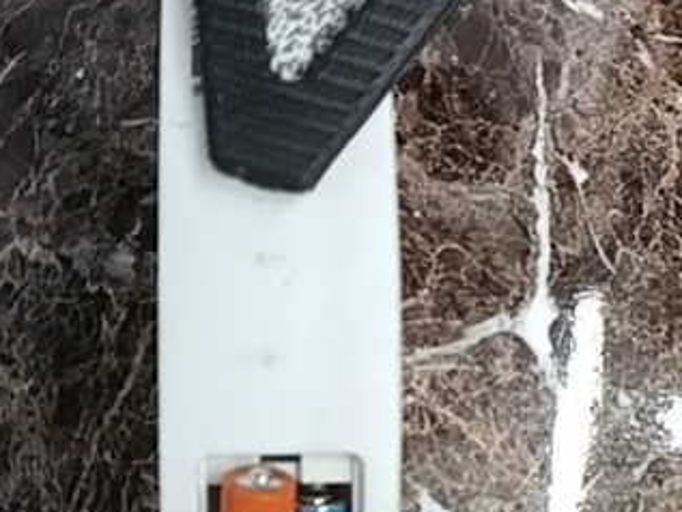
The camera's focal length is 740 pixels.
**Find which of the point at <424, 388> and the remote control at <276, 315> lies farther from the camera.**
the point at <424, 388>

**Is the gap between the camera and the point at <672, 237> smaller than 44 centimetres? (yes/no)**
yes

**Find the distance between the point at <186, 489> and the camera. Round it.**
~10 centimetres

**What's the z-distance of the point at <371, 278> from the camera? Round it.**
~11 centimetres

